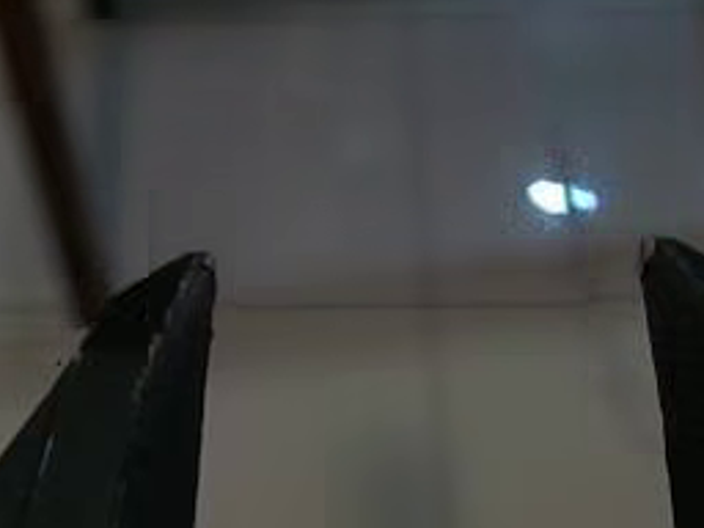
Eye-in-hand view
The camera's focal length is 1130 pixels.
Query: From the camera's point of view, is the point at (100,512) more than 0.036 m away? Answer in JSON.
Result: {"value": true}
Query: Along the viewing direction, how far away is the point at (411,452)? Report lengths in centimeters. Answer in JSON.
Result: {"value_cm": 101.7}
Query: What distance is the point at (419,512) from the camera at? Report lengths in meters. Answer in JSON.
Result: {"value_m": 0.980}
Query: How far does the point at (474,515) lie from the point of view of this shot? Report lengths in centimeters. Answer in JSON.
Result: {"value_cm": 97.7}
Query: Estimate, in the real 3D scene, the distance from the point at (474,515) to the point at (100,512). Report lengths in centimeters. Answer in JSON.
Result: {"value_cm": 92.5}
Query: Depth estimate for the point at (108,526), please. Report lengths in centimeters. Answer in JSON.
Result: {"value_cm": 8.0}
